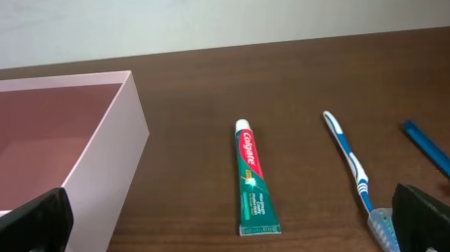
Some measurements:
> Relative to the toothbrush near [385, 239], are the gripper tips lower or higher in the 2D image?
Higher.
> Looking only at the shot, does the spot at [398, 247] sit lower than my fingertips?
Yes.
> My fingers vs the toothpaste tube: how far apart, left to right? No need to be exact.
3 centimetres right.
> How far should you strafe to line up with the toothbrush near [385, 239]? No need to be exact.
5 centimetres right.
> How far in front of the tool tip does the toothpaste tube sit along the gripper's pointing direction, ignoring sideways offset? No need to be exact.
13 centimetres.
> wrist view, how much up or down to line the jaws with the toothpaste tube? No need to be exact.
14 centimetres down.
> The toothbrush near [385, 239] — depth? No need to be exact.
9 centimetres.
